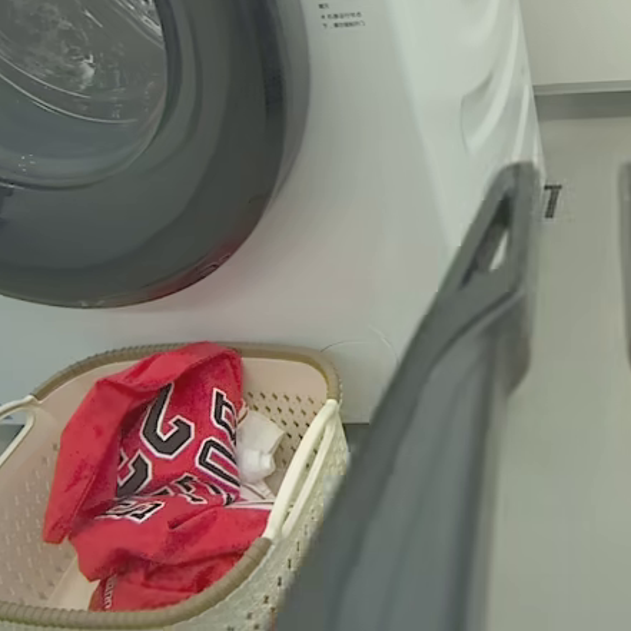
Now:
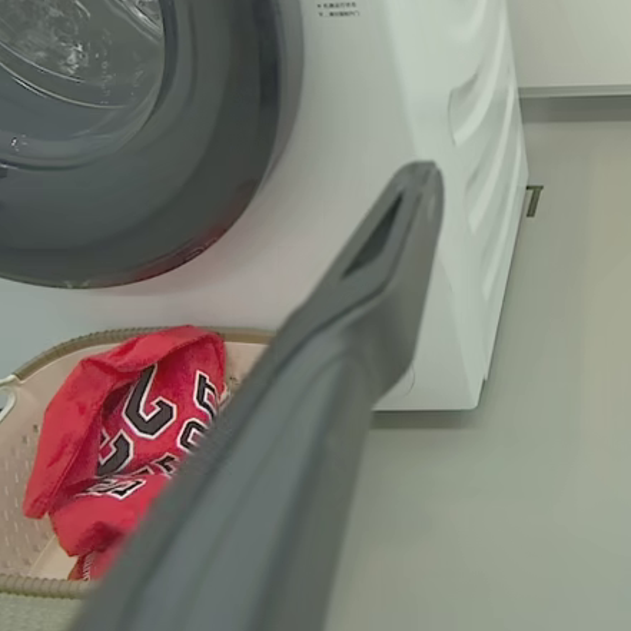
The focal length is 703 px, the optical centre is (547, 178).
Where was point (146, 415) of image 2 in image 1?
[164, 435]
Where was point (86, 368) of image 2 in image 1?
[102, 388]
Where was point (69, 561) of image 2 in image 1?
[88, 589]
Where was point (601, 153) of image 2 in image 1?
[619, 150]
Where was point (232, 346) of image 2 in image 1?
[249, 363]
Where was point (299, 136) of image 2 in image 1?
[309, 149]
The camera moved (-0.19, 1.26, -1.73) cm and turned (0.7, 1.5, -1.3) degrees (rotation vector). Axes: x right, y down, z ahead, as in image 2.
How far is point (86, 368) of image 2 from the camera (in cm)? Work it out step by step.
Same point in image 1: (102, 388)
Lens distortion: small
Corrected for the turn = (102, 388) rotated by (-0.7, -1.5, 1.3) degrees = (69, 391)
Shift in y = 391 - 368 = 23 px
Pixels from centre = 391 - 178 = 213 px
Depth = (focal length * move down - pixels from centre * move ahead) / shift = (703 * 1.26 - 213 * (-1.73)) / 23 = (885.78 - (-368.49)) / 23 = 1254.27 / 23 = 54.5 cm
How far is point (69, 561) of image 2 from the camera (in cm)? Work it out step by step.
Same point in image 1: (88, 589)
Lens distortion: too large to triangulate
Depth ~ 57.5 cm
